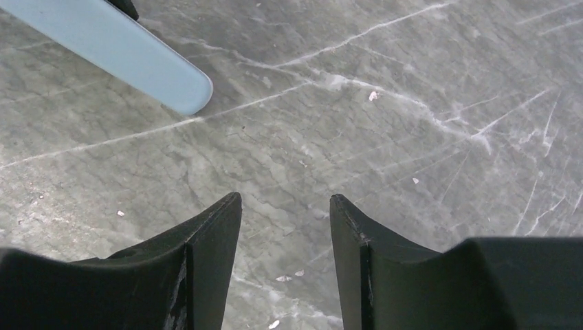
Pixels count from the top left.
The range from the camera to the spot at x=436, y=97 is 25.4 cm.
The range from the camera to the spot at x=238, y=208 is 14.5 cm.
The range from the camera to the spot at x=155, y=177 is 20.3 cm.
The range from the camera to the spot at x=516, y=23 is 27.9 cm.
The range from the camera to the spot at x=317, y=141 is 22.9 cm.
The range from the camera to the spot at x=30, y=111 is 19.2 cm.
